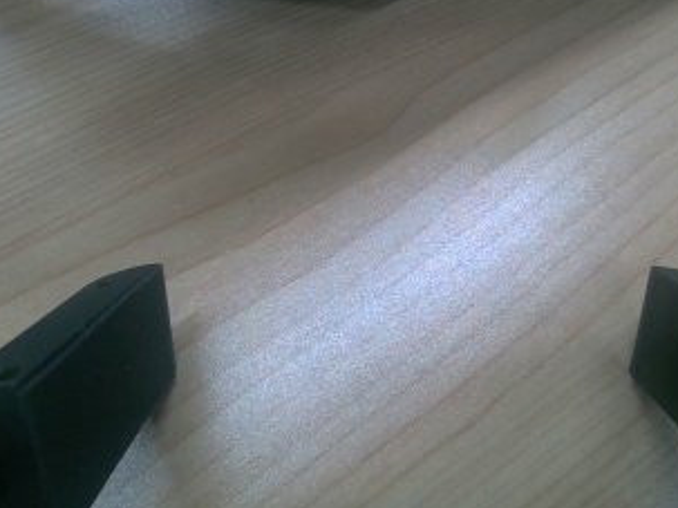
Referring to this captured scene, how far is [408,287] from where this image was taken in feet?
0.437

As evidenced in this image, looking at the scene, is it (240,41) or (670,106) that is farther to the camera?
(240,41)

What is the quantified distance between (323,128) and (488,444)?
108 millimetres

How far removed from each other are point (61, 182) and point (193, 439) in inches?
3.71

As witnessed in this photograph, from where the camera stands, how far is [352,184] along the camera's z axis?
15.1 cm

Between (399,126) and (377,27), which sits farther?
(377,27)

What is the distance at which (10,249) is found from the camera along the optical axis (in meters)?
0.145

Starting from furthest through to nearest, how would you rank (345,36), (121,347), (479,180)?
1. (345,36)
2. (479,180)
3. (121,347)

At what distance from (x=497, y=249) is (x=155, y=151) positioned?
0.370 feet

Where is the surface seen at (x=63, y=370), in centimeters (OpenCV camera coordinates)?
(-3.8, 1.6, 6.9)

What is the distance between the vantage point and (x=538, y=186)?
5.79 inches

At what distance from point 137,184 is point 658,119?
0.172 metres

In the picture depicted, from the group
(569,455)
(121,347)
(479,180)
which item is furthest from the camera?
(479,180)

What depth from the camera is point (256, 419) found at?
11.8 cm

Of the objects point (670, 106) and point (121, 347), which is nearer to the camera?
point (121, 347)

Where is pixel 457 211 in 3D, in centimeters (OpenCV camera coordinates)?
(3.6, -1.3, 14.4)

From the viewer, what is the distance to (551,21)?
0.184m

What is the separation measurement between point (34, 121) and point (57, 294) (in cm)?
7.0

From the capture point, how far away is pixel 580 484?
0.352 ft

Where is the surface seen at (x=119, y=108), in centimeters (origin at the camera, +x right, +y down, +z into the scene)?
(-7.6, -5.1, 17.1)

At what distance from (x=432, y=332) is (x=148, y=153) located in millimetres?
107

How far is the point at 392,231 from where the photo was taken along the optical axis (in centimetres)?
14.2

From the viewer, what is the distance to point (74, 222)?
0.149 metres
